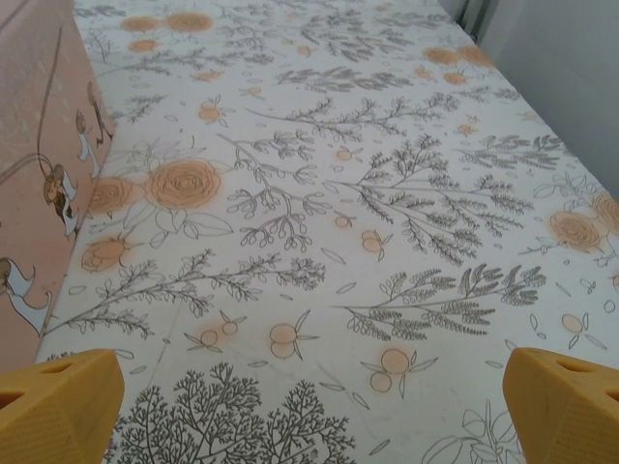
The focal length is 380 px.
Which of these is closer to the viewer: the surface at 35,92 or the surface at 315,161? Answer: the surface at 35,92
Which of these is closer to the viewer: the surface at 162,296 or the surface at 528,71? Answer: the surface at 162,296
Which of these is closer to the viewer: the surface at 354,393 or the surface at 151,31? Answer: the surface at 354,393
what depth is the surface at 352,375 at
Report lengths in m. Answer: about 0.153m
